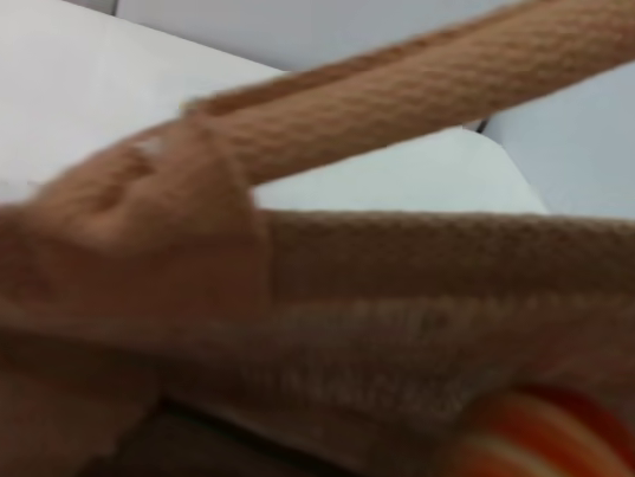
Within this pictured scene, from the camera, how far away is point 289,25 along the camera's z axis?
717 mm

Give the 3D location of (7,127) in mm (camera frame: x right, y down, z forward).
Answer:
(-192, -69, 450)

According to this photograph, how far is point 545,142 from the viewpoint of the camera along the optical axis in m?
0.681

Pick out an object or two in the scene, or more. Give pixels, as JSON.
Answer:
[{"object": "bread", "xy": [548, 461]}]

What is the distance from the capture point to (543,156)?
68.1cm

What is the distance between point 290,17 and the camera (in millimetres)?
710

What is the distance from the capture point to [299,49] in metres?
0.733

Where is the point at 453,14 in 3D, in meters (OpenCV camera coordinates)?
(0.135, -0.221, 0.714)

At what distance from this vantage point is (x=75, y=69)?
54.6cm

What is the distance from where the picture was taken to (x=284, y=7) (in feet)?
2.304

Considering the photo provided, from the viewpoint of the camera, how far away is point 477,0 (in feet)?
2.330

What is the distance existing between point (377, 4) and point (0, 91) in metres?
0.377
